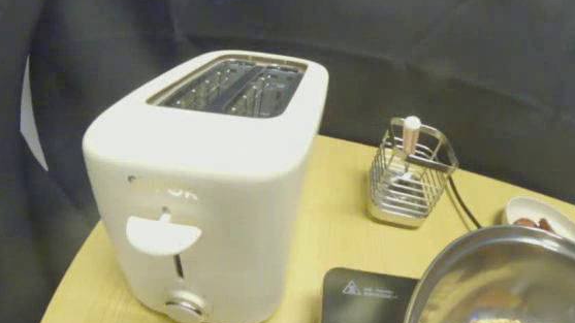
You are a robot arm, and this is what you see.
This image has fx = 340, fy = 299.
closer: the spot at <126, 299> or the spot at <400, 108> - The spot at <126, 299>.
the spot at <153, 297> ↔ the spot at <126, 299> distance - 5.4cm.
distance camera to the spot at <507, 81> - 45.6cm.
